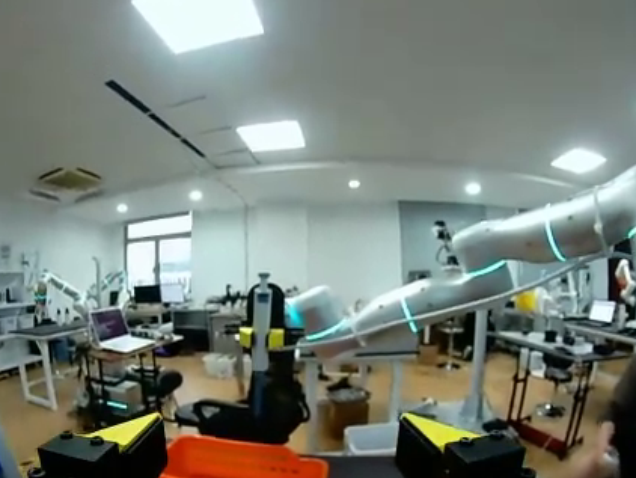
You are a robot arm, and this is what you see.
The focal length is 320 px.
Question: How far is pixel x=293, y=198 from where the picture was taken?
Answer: 528.8 centimeters, roughly.

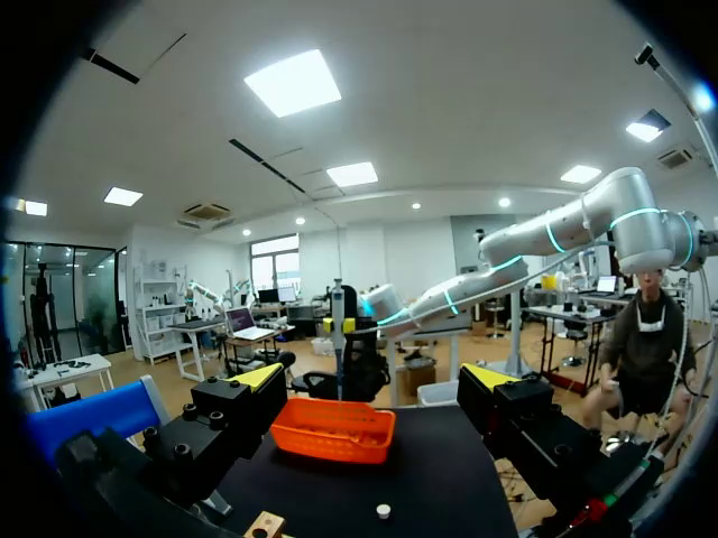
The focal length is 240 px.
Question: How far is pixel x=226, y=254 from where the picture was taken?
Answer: 526.0 centimeters, roughly.

